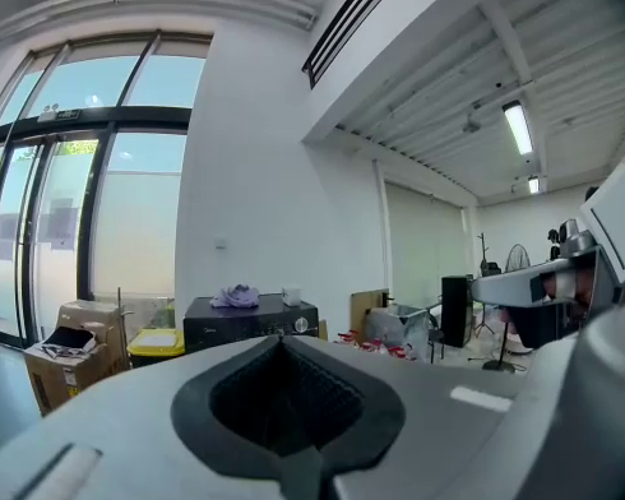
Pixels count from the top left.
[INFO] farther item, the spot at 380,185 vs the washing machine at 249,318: the spot at 380,185
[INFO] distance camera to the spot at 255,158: 1.65 metres
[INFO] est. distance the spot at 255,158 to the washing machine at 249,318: 1.50 metres
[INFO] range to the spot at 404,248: 2.93 metres
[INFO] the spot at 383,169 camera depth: 2.65 metres
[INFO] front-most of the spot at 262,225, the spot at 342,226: the spot at 262,225
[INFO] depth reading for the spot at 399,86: 1.48 metres
